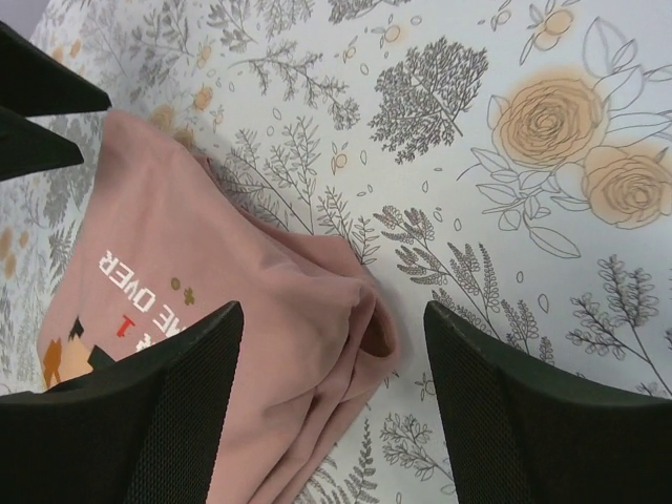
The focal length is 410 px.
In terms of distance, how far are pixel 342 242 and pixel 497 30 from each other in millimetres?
120

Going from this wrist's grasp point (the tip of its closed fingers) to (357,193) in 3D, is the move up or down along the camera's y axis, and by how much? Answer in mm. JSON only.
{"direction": "up", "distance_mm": 52}

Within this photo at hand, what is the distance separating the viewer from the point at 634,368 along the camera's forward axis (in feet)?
0.454

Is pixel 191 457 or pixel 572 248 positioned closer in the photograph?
pixel 191 457

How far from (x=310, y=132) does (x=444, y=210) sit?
9.8 cm

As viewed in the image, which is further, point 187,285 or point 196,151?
point 196,151

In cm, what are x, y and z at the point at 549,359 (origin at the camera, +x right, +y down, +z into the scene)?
(8.0, 3.8, 15.3)

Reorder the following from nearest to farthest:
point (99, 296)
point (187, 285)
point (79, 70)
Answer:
1. point (187, 285)
2. point (99, 296)
3. point (79, 70)

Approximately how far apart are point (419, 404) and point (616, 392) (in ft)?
0.370

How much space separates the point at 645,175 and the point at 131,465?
17.6 cm

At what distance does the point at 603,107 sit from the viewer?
0.156 m

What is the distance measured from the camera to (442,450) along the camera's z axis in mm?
169

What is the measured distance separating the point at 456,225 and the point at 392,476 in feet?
0.372

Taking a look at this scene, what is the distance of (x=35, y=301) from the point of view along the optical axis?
41.1cm

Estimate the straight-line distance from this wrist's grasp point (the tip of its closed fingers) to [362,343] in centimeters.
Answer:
4.4

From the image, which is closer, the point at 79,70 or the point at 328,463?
the point at 328,463

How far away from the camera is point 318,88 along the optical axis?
241 millimetres

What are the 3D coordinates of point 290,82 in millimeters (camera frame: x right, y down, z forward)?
(-29, -108, 255)

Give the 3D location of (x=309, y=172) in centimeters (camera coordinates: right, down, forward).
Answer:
(-1.5, -4.8, 23.4)

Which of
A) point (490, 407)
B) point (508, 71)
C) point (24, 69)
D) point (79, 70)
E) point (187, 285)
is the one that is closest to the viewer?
point (490, 407)

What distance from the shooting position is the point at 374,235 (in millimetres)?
204

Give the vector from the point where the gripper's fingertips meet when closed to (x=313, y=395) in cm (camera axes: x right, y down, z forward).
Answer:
(-0.9, 4.2, 3.3)

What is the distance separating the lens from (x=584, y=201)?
0.508ft

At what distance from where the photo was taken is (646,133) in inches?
5.80

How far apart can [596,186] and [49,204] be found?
0.485 m

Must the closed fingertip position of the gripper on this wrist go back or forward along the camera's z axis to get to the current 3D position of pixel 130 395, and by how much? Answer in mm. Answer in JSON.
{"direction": "back", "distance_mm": 79}

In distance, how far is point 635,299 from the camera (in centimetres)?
14.1
